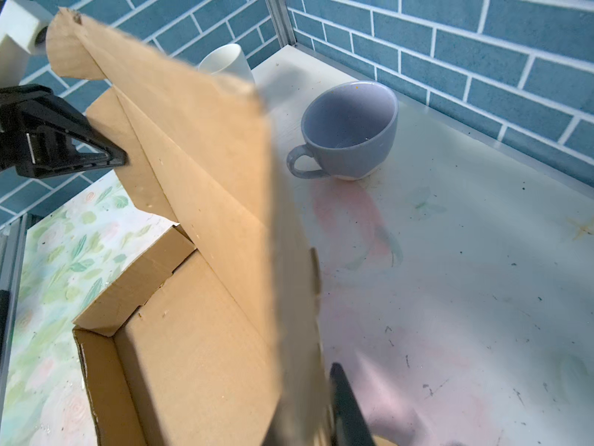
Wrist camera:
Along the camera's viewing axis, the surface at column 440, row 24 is 320 mm out.
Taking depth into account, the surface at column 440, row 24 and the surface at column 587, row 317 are 342 mm apart.
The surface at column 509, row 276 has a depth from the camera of 233 mm.
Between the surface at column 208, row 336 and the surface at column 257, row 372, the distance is 77 mm.
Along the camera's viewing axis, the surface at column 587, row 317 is 198 mm out.
